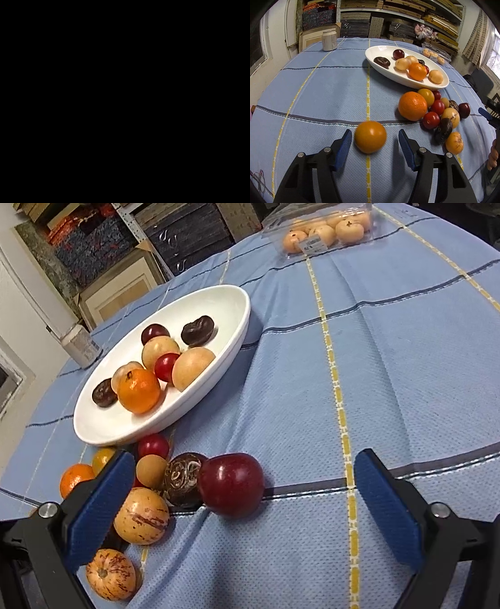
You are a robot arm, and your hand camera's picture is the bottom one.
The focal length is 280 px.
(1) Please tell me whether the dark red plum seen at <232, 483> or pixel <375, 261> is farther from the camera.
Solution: pixel <375, 261>
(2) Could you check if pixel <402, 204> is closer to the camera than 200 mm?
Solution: no
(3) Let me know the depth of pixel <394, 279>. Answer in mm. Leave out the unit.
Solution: 236
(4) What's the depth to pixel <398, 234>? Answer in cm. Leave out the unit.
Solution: 28.7
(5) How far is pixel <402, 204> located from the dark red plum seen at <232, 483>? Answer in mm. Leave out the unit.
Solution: 517
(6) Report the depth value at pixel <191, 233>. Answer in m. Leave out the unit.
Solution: 1.181
